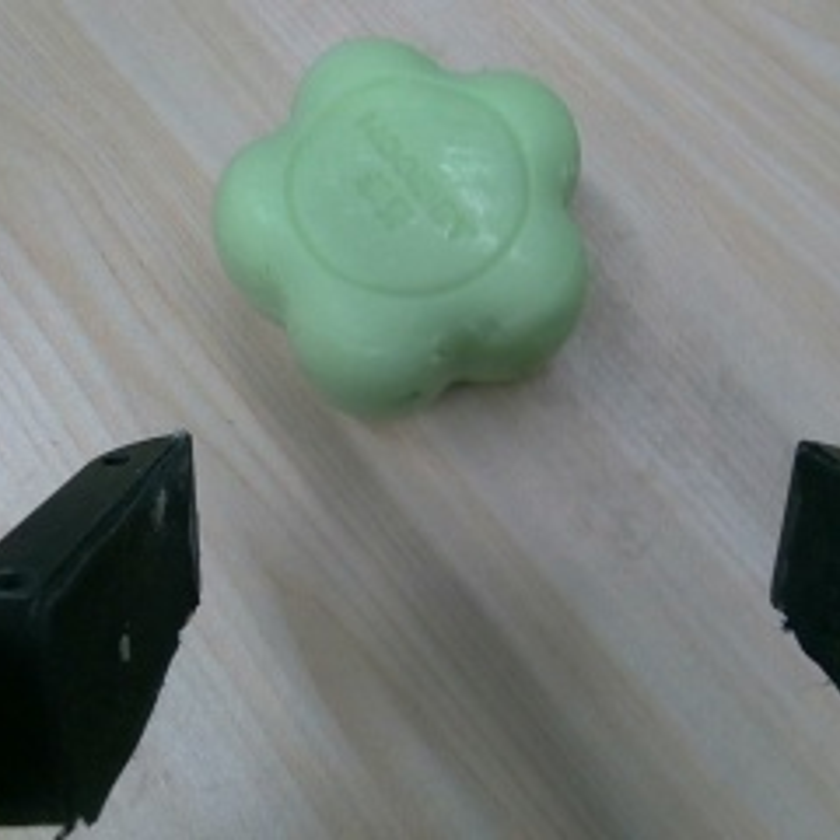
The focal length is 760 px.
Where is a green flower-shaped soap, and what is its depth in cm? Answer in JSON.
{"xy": [400, 243], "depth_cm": 12.0}
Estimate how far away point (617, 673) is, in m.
0.141
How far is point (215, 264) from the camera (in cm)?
15.6
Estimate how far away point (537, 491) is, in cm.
14.8
